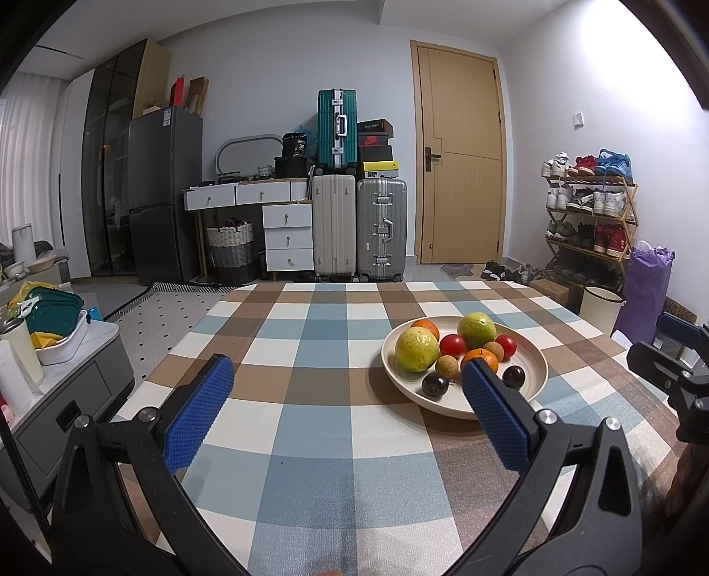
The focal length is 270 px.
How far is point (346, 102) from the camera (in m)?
1.614
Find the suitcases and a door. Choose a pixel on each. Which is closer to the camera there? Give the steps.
Suitcases: at (337, 231), depth: about 182.8 cm
Door: at (461, 155), depth: about 212.6 cm
Depths: 182.8 < 212.6
Closer to the camera: suitcases
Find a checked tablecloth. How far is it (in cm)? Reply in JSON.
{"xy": [310, 426], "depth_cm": 21.2}
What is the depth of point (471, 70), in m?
1.852
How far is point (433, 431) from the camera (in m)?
0.201
